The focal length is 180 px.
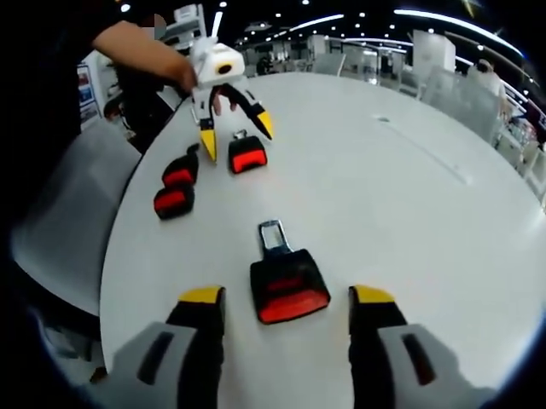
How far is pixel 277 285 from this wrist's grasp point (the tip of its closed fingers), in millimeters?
21

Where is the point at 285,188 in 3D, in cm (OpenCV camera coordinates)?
(0.8, -2.4, 21.4)

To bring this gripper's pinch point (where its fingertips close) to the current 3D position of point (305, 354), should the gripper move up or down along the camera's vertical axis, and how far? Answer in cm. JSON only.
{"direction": "down", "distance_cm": 4.2}

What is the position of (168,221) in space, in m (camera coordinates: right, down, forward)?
(-0.140, 0.017, 0.199)

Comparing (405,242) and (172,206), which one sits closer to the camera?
(405,242)

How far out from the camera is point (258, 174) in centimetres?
23.9

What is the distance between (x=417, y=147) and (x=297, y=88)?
60.9cm

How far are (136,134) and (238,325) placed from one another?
143.2 centimetres

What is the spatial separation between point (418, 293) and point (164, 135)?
2.290 ft

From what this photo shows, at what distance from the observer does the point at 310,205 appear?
0.191 meters

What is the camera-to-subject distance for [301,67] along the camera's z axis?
3937mm

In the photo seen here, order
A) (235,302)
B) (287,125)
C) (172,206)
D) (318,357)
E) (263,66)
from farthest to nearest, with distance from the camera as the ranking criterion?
(263,66), (287,125), (172,206), (235,302), (318,357)

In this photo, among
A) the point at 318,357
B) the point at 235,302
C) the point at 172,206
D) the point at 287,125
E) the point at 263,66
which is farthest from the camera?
the point at 263,66

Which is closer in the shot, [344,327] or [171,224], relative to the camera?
[344,327]

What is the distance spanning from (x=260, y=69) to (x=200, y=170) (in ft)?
19.289

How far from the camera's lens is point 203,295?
0.300ft

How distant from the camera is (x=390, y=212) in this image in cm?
17.2

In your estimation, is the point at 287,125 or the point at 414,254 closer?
the point at 414,254

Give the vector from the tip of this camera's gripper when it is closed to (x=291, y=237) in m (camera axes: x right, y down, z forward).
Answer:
(0.008, -0.035, 0.042)

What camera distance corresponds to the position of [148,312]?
0.120 meters

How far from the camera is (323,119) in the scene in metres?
0.359

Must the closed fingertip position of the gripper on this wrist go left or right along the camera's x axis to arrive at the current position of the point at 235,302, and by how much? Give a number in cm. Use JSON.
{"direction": "left", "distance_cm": 3.9}

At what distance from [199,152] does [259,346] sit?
329 millimetres

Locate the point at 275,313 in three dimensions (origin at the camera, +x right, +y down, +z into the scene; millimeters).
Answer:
(-2, 66, 101)

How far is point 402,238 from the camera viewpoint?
0.488 feet

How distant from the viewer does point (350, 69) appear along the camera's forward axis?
3555 millimetres
